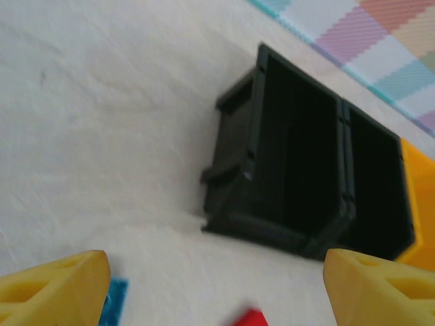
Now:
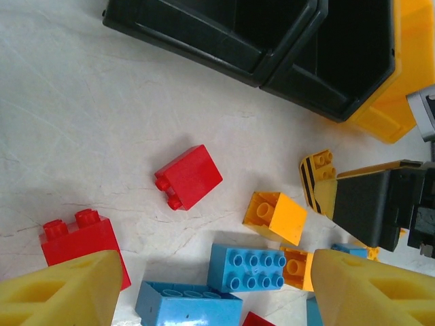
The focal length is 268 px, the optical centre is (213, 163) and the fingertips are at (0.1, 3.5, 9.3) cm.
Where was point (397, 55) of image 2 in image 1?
[416, 228]
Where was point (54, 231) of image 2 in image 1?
out of view
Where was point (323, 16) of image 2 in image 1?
[352, 219]
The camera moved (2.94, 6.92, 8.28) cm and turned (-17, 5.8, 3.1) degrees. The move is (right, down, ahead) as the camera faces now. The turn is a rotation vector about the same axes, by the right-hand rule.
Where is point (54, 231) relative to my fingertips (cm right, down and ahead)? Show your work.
Same point in image 1: out of view, so can't triangulate
Depth by eye ≈ 13.1 cm
Right of the camera = (x − centre x) × depth ÷ focal length = (54 − 213) × 13.1 ÷ 268 = -7.8 cm
Down from the camera = (y − centre y) × depth ÷ focal length = (231 − 163) × 13.1 ÷ 268 = 3.3 cm
Offset = (right, down, depth) − fingertips = (-7.8, 3.3, 13.1) − (0.1, 3.5, 9.3) = (-7.9, -0.2, 3.8) cm
Would the fingertips close on that exact spot? no
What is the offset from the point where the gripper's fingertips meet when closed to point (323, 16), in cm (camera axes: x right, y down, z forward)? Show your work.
Same point in image 1: (352, 219)
Lens distortion: small
Corrected for the turn = (352, 219) rotated by (17, -5.8, -3.1) degrees = (318, 131)
Parallax in y = 131 − 16 = 115 px
Pixels from centre = 131 − 163 = -32 px
Depth = (focal length × move down − pixels from centre × move ahead) ÷ parallax = (268 × 6.92 − (-32) × 8.28) ÷ 115 = (1854.56 − (-264.96)) ÷ 115 = 2119.52 ÷ 115 = 18.4 cm
Right of the camera ≈ 7.6 cm
Down from the camera ≈ -10.3 cm
Offset = (right, down, depth) − fingertips = (7.6, -10.3, 18.4) − (0.1, 3.5, 9.3) = (7.5, -13.8, 9.1) cm
Would the fingertips close on that exact spot? no
